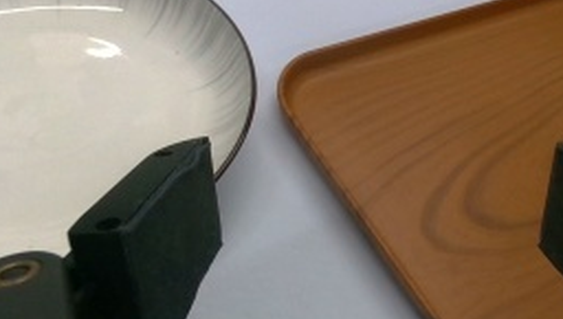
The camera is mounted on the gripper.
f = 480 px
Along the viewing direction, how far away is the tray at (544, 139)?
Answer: 25.3cm.
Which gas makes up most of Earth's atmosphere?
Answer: Nitrogen makes up most of Earth's atmosphere.
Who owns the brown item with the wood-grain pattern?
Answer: I can't tell from the photo who owns it.
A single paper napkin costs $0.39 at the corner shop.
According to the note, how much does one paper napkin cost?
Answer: One paper napkin costs $0.39.
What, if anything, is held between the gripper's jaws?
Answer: Nothing
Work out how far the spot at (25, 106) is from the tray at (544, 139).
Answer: 26.2cm.
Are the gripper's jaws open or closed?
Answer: Open
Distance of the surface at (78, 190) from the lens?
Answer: 20.8cm.
